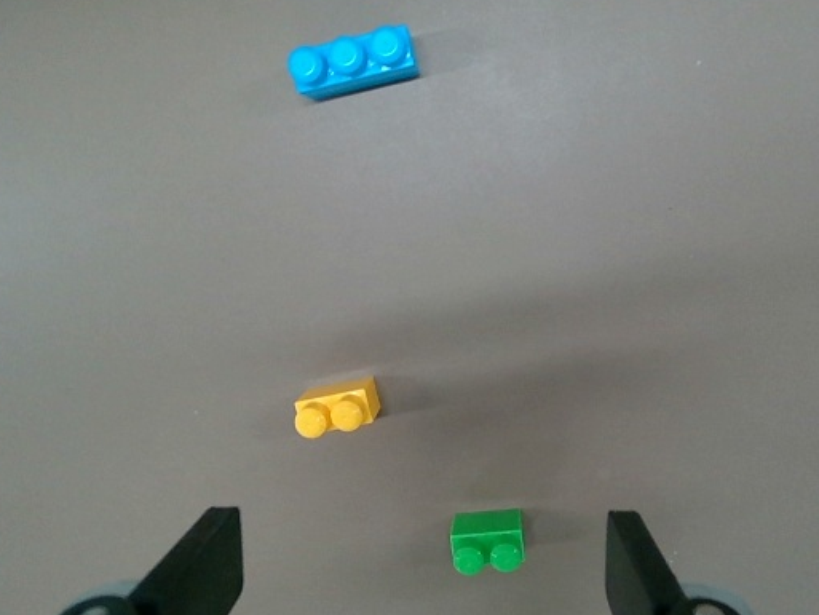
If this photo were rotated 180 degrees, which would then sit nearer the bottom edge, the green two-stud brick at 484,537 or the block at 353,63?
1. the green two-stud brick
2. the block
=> 2.
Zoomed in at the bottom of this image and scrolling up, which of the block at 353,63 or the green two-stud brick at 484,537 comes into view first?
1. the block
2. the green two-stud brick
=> 2.
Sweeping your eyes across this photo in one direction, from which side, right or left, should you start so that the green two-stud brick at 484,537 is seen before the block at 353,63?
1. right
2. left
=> 1.
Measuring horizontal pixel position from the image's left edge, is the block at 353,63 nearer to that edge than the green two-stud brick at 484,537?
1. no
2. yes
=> 2.
